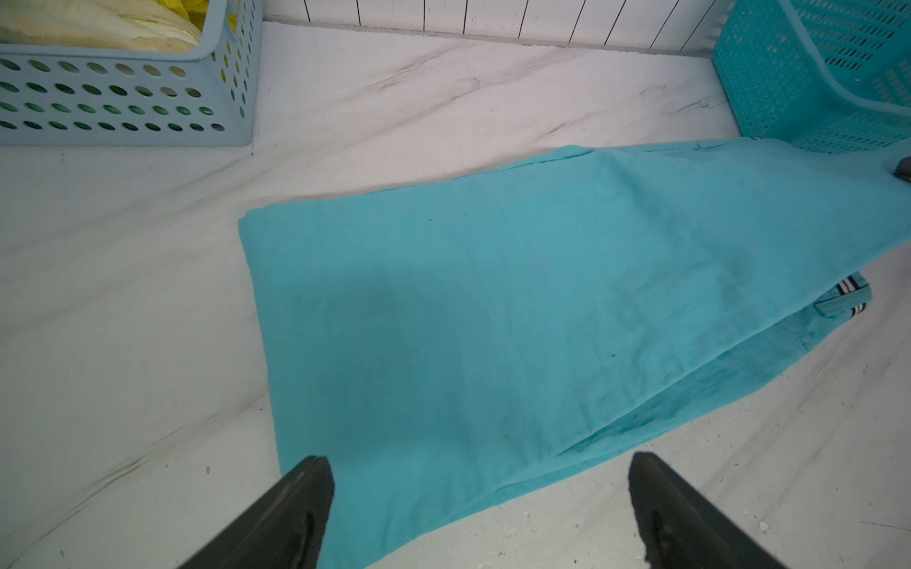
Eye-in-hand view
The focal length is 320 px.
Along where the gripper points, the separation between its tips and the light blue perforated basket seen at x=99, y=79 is 19.2 centimeters.
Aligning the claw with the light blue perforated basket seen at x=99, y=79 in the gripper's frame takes 25.2 centimeters left and 10.7 centimeters up.
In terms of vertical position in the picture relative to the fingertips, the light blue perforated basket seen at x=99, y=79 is further up.
